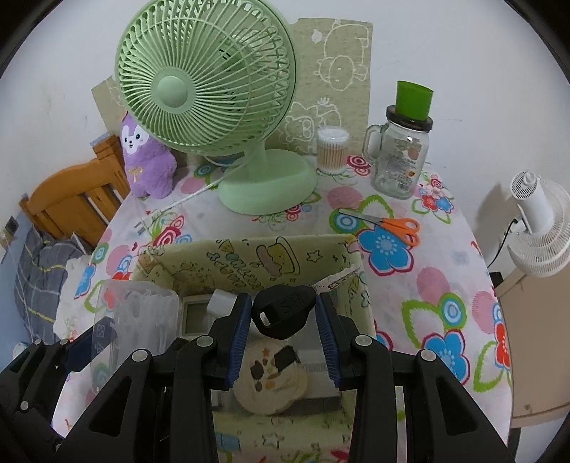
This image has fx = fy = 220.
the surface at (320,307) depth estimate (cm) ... 11
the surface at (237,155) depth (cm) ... 44
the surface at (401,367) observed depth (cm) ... 6
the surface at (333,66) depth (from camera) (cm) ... 28
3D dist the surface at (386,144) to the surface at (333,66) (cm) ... 17
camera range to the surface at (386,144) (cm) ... 27
